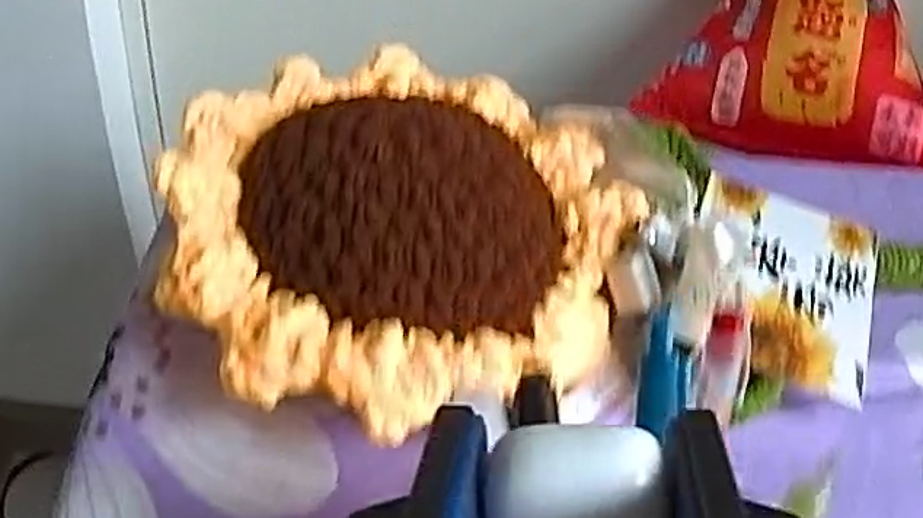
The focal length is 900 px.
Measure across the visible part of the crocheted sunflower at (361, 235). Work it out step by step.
Real span ≈ 19.3 cm
Edge pixels: (157, 176), (606, 306)
Apparent span = √((606 - 157)² + (306 - 176)²) = 467 px
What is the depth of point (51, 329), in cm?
73.1
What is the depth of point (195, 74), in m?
0.66
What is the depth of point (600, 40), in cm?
68.0
